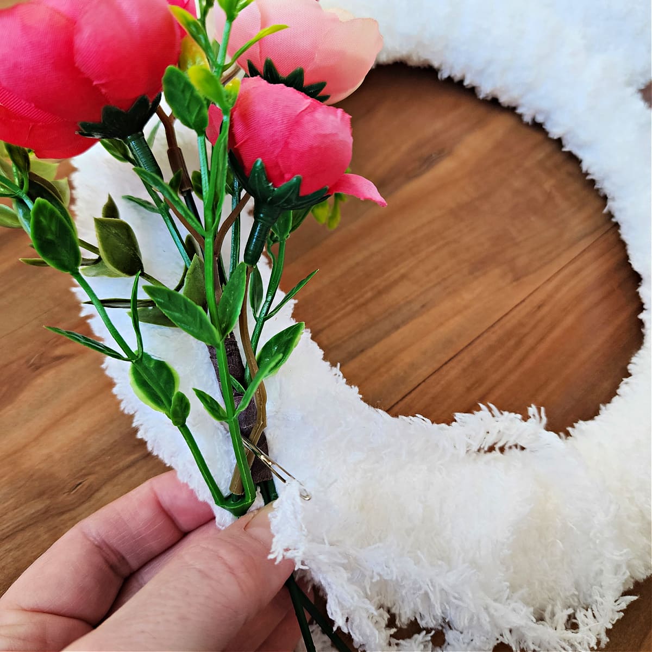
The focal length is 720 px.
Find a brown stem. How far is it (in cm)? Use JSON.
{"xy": [257, 394], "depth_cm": 19.5}
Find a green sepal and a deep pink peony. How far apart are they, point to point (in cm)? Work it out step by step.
Green sepal: at (288, 79), depth ≈ 16.6 cm
Deep pink peony: at (293, 139), depth ≈ 15.0 cm
Gap across the image ≈ 1.8 cm
Depth gap = 16.6 − 15.0 = 1.6 cm
Straight-line distance = √(gap across the image² + depth gap²) = √(1.8² + 1.6²) = 2.4 cm
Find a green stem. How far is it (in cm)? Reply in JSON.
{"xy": [268, 297], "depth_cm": 18.2}
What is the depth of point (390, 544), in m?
0.21
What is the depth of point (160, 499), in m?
0.23
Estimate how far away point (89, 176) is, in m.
0.22
